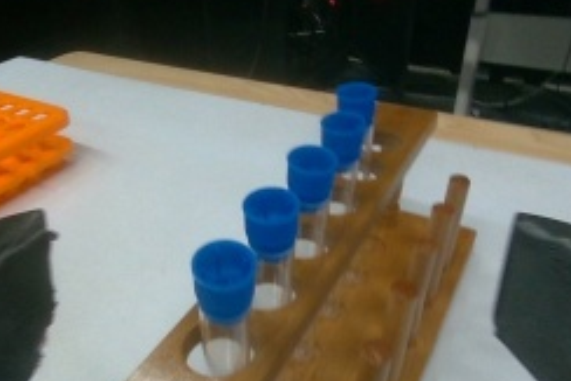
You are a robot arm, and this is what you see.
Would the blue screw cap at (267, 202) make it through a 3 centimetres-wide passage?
Yes
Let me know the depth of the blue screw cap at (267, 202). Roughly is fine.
Depth: 15 centimetres.
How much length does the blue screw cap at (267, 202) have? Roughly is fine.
Roughly 2 centimetres.
